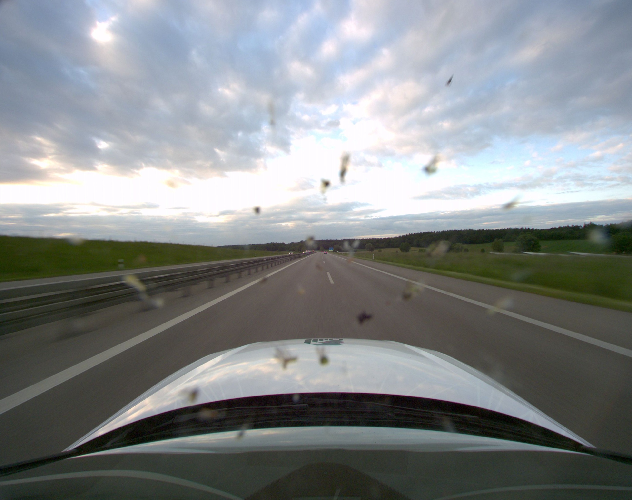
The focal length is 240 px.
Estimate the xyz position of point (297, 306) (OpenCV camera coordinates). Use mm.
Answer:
(-625, 1548, 6426)

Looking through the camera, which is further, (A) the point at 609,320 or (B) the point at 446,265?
(B) the point at 446,265

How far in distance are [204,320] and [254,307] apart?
141 cm

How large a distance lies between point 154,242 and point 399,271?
51.5m

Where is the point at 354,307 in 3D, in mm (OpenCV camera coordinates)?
(899, 1525, 6273)

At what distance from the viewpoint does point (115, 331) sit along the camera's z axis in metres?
4.66

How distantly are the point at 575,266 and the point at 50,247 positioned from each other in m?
44.6

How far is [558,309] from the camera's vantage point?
5.97 m

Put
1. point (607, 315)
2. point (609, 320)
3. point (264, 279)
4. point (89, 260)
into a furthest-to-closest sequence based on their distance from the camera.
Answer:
point (89, 260) → point (264, 279) → point (607, 315) → point (609, 320)

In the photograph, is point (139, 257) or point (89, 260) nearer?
point (89, 260)

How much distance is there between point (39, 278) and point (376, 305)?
23752 mm

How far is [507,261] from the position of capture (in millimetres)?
15053

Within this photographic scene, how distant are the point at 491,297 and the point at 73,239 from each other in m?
47.2

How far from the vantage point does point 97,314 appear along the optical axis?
6540mm

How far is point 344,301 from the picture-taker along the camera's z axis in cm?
700

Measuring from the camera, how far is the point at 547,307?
20.3 ft

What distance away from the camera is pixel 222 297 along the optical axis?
7.73 m

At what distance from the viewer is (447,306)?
6.33m

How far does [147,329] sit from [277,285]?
6.12m

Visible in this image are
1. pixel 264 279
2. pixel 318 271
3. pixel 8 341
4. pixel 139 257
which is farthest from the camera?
pixel 139 257

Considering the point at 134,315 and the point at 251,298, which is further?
the point at 251,298

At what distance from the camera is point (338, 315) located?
554 centimetres

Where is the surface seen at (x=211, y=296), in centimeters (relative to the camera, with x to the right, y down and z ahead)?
(-368, 162, 801)
